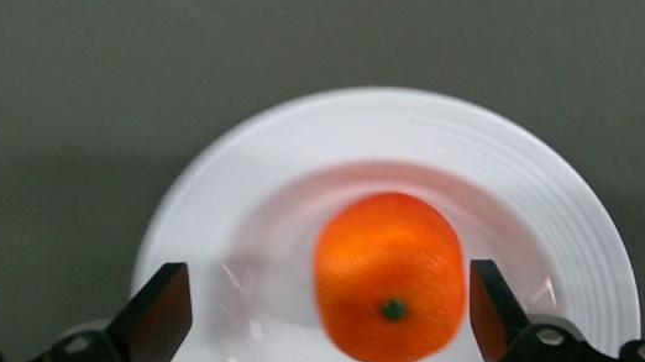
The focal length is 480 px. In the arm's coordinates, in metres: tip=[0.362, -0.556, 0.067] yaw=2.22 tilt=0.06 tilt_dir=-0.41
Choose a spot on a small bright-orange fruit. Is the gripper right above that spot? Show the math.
Small bright-orange fruit: at (389, 277)
Where the gripper would land: (337, 269)
Error right in the picture ≈ 0.020 m
Error up in the picture ≈ -0.002 m
Picture right, in the arm's axes = (cos(yaw), sin(yaw)) = (cos(2.22), sin(2.22)) = (-0.605, 0.797)
Picture up, in the arm's axes = (-sin(yaw), cos(yaw)) = (-0.797, -0.605)
Move = error right * picture right + error up * picture up = 0.020 * (-0.605, 0.797) + (-0.002) * (-0.797, -0.605) = (-0.011, 0.017) m
Goal = tip + move = (0.362, -0.556) + (-0.011, 0.017) = (0.351, -0.539) m
Distance to move = sqrt((-0.011)^2 + 0.017^2) = 0.02025 m
Lined up (within 0.02 m)? 0.02025 >= 0.02, so no
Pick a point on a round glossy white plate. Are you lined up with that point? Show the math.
Round glossy white plate: at (556, 193)
Where the gripper would land: (337, 269)
Error right in the picture ≈ 0.090 m
Error up in the picture ≈ 0.021 m
Picture right, in the arm's axes = (cos(yaw), sin(yaw)) = (cos(2.22), sin(2.22)) = (-0.605, 0.797)
Picture up, in the arm's axes = (-sin(yaw), cos(yaw)) = (-0.797, -0.605)
Move = error right * picture right + error up * picture up = 0.090 * (-0.605, 0.797) + 0.021 * (-0.797, -0.605) = (-0.071, 0.059) m
Goal = tip + move = (0.362, -0.556) + (-0.071, 0.059) = (0.291, -0.497) m
Distance to move = sqrt((-0.071)^2 + 0.059^2) = 0.092 m
Lined up (within 0.02 m)? 0.092 >= 0.02, so no
